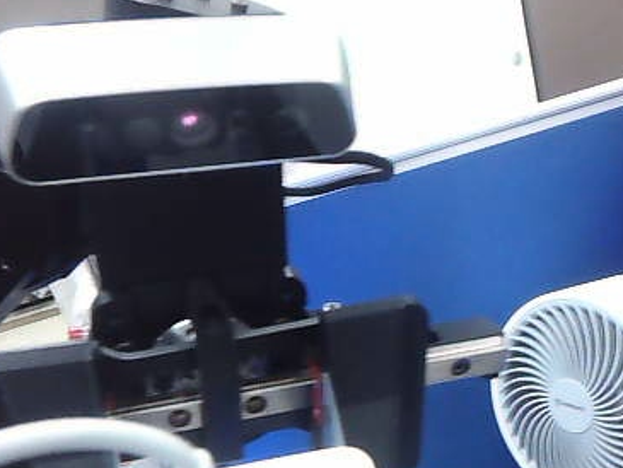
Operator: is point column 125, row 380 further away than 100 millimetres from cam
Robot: Yes.
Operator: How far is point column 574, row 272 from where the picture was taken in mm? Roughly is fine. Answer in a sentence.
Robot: That's 765 millimetres.
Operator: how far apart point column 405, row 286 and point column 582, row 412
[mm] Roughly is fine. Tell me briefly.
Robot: Straight line: 203 millimetres.
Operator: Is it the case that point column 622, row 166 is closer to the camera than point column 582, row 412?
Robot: No.
